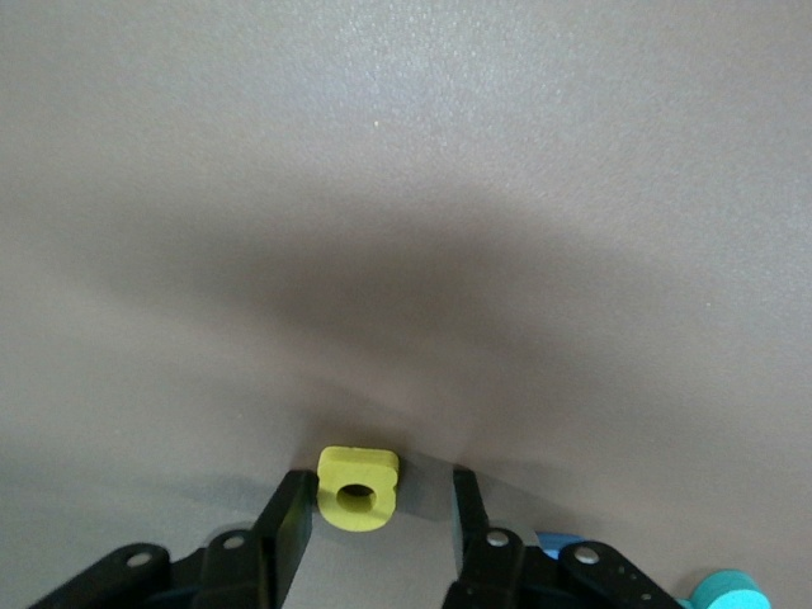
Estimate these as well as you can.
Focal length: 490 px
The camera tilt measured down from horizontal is 74 degrees.
